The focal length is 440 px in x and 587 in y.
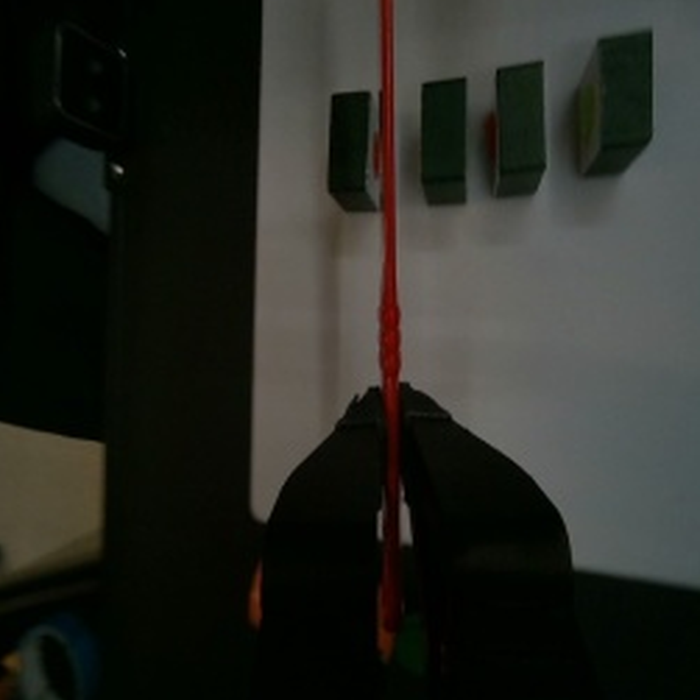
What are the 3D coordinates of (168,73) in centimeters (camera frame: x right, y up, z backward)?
(-11.7, 13.3, -28.0)

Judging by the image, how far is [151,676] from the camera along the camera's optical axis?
0.282 metres

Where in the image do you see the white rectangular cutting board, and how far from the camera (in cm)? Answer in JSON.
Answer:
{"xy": [550, 358], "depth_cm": 23.1}

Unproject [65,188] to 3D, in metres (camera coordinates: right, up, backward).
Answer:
(-0.195, 0.083, -0.298)

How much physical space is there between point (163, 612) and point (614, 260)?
0.311 m

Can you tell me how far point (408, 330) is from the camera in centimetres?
24.7

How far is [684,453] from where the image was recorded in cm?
21.7

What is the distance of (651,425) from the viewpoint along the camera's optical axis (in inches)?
8.69

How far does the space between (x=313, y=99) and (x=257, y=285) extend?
9.0 cm

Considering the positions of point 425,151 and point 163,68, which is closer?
point 425,151

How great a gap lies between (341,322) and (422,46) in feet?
0.413

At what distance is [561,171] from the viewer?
23.0 cm

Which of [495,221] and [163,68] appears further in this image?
[163,68]

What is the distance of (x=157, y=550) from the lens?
28.2 centimetres

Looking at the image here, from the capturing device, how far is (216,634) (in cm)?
27.2

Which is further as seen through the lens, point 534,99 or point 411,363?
point 411,363

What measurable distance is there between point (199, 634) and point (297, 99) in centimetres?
25.6

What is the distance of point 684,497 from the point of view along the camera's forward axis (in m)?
0.217
